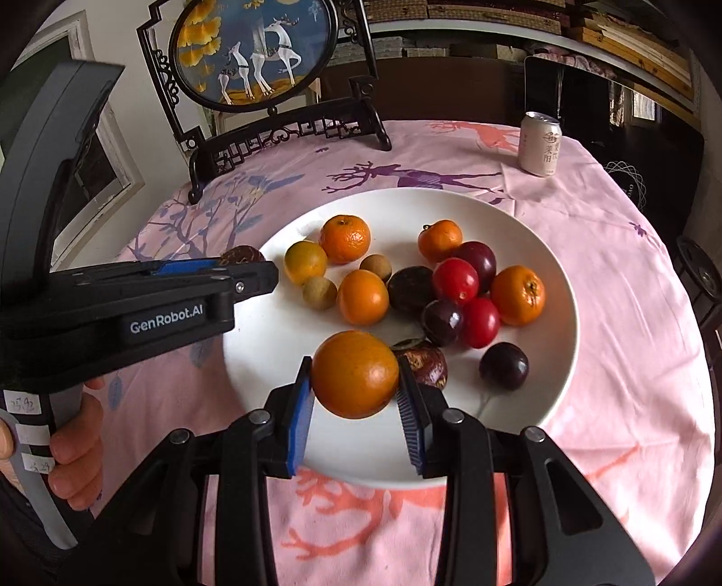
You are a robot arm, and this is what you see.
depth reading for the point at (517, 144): 39.6 centimetres
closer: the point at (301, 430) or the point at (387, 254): the point at (301, 430)
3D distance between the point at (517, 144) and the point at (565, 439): 49.1 centimetres
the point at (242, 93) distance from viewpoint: 37.2 centimetres
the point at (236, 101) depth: 38.0 centimetres
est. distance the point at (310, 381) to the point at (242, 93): 51.5 centimetres
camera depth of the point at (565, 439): 12.0 centimetres
